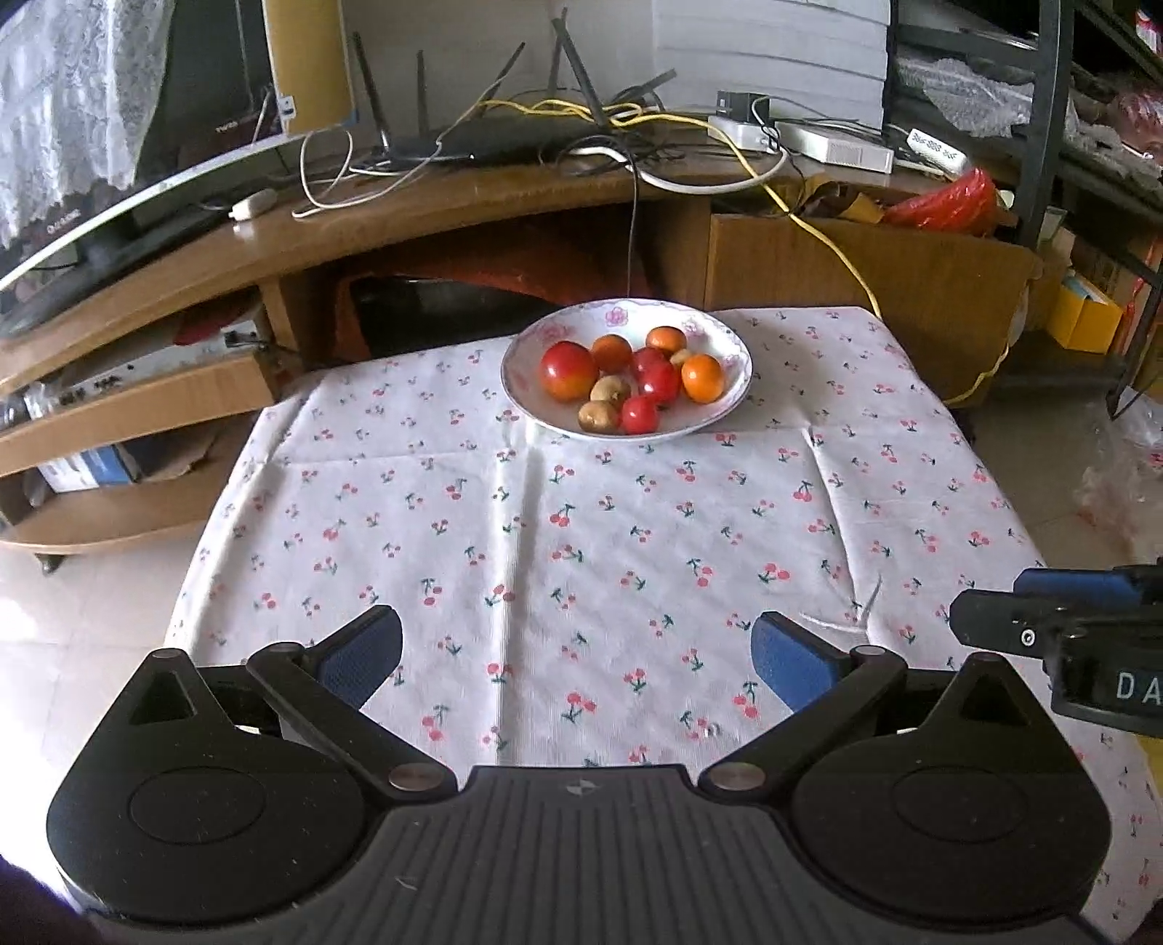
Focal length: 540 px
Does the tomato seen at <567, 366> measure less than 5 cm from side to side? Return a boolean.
true
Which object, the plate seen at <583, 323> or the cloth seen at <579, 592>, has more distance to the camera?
the plate
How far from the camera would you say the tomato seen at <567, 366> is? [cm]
36.3 cm
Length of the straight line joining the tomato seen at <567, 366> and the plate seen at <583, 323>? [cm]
8.9 cm
